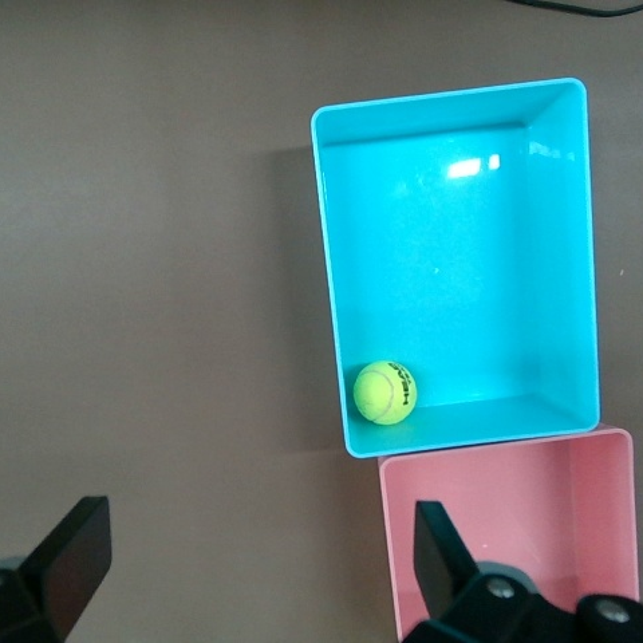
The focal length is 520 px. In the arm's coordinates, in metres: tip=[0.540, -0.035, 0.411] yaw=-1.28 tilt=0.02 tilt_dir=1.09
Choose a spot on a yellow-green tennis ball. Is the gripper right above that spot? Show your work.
Yellow-green tennis ball: at (385, 387)
Where the gripper would land: (293, 340)
Gap right in the image: about 0.093 m
Gap up in the image: about -0.042 m
Image right, in the arm's axes = (cos(yaw), sin(yaw)) = (cos(-1.28), sin(-1.28)) = (0.287, -0.958)
Image up, in the arm's axes = (-sin(yaw), cos(yaw)) = (0.958, 0.287)
Move = gap right * image right + gap up * image up = 0.093 * (0.287, -0.958) + (-0.042) * (0.958, 0.287) = (-0.014, -0.101) m
New position = tip + move = (0.540, -0.035) + (-0.014, -0.101) = (0.526, -0.136) m
Length of the move = sqrt((-0.014)^2 + (-0.101)^2) = 0.102 m
Lined up (within 0.02 m)? 0.102 >= 0.02, so no
